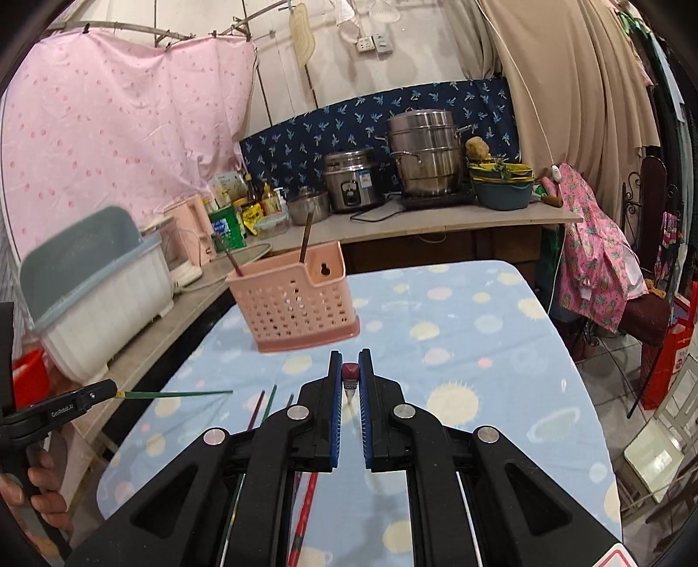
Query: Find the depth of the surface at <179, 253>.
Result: 76.8 centimetres
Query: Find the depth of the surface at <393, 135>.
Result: 86.4 centimetres
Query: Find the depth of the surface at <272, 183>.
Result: 139.2 centimetres
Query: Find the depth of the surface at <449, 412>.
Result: 26.9 centimetres
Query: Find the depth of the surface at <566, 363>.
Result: 26.2 centimetres
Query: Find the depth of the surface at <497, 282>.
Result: 47.2 centimetres
